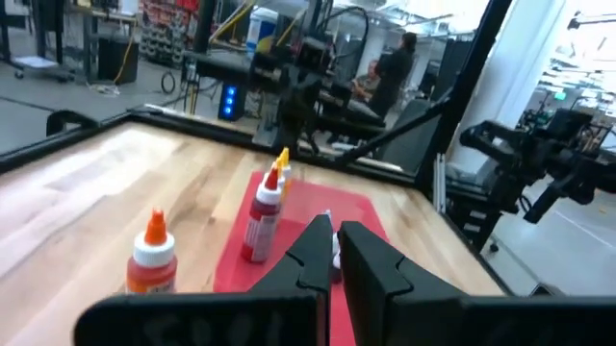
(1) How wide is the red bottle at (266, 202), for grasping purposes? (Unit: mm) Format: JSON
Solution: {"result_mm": 34}
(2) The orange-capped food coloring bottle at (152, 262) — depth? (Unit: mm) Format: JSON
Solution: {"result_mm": 226}
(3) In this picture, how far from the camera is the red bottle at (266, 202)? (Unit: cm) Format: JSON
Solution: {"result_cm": 36.2}
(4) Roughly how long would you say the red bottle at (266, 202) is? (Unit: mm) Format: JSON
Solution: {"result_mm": 122}
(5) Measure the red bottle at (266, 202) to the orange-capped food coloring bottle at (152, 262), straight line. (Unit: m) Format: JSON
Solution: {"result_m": 0.154}
